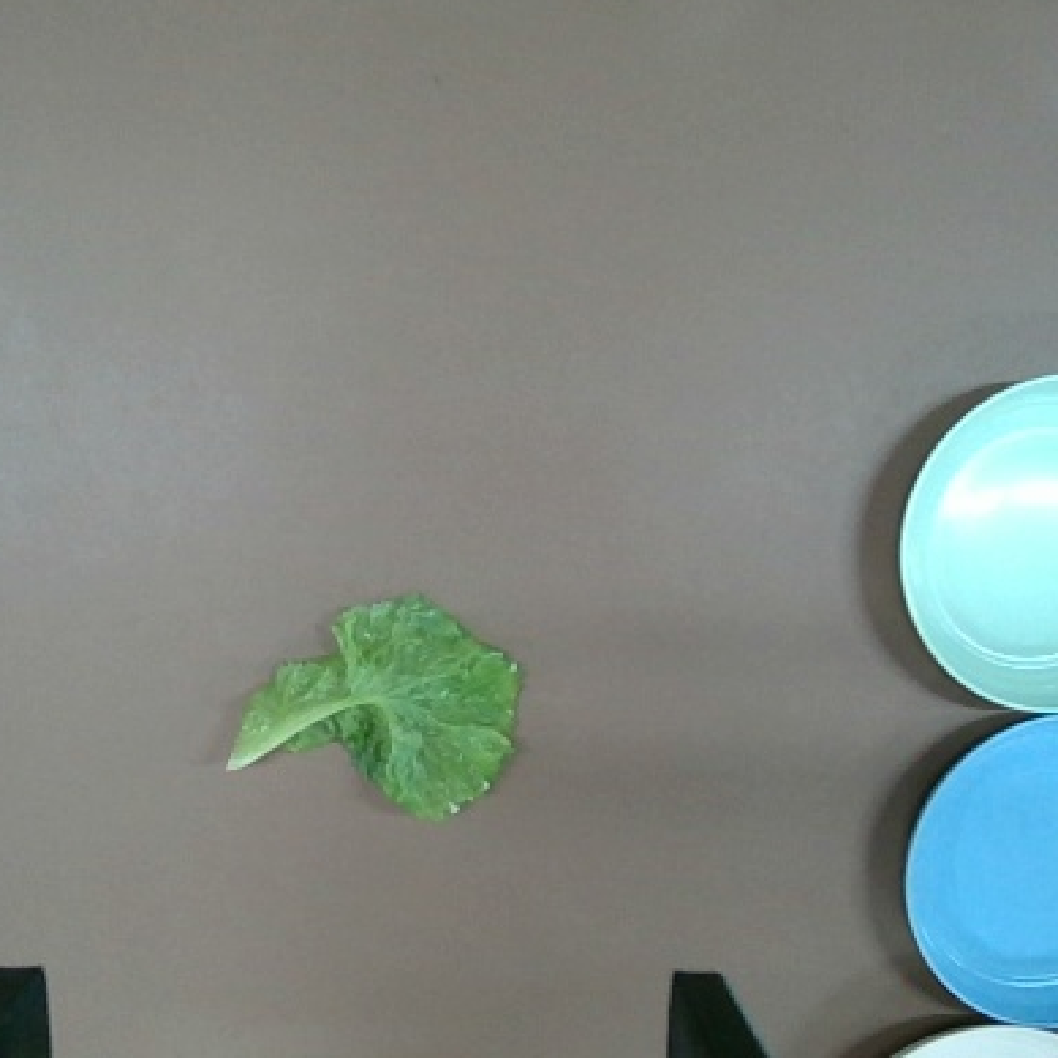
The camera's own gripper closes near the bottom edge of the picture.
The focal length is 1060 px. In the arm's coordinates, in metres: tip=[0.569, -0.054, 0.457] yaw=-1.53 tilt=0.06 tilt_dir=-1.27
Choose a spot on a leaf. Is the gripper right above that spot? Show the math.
Leaf: at (412, 692)
Where the gripper would land: (366, 686)
Gap right in the image ≈ 0.027 m
Gap up in the image ≈ -0.004 m
Image right, in the arm's axes = (cos(yaw), sin(yaw)) = (cos(-1.53), sin(-1.53)) = (0.041, -0.999)
Image up, in the arm's axes = (-sin(yaw), cos(yaw)) = (0.999, 0.041)
Move = gap right * image right + gap up * image up = 0.027 * (0.041, -0.999) + (-0.004) * (0.999, 0.041) = (-0.003, -0.027) m
New position = tip + move = (0.569, -0.054) + (-0.003, -0.027) = (0.566, -0.081) m
Length of the move = sqrt((-0.003)^2 + (-0.027)^2) = 0.027 m
Lined up (within 0.02 m)? 0.027 >= 0.02, so no
